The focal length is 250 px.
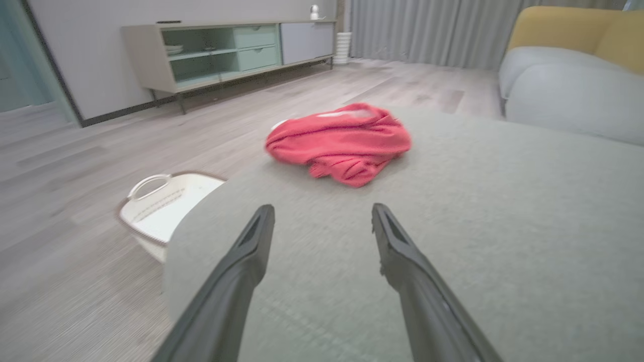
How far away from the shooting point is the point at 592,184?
0.236 meters

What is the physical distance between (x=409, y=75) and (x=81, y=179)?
2771 millimetres

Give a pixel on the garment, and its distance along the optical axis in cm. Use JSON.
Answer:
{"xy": [342, 141], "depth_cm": 26.4}

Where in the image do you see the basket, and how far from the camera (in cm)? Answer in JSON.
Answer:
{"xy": [161, 208], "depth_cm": 67.9}

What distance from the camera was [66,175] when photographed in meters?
0.989

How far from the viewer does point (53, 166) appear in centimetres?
104.7

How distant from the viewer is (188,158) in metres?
1.106

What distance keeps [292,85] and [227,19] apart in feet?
2.262

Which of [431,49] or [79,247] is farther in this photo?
[431,49]

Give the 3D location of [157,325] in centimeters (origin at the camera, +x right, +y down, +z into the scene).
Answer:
(-34.4, 28.0, 50.0)

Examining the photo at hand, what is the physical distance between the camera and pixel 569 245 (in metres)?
0.182

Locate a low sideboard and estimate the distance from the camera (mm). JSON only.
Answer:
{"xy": [227, 53], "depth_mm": 1668}

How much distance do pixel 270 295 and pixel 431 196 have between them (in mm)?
170

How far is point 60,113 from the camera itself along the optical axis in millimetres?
1597

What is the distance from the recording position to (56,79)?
123.0 cm

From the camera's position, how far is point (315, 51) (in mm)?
2464

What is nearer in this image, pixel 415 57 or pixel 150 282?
pixel 150 282

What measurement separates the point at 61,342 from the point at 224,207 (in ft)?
1.842

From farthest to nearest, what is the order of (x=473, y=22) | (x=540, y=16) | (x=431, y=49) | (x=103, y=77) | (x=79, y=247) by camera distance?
(x=431, y=49)
(x=473, y=22)
(x=540, y=16)
(x=103, y=77)
(x=79, y=247)

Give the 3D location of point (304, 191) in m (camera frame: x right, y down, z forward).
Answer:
(-0.019, -0.001, 0.259)
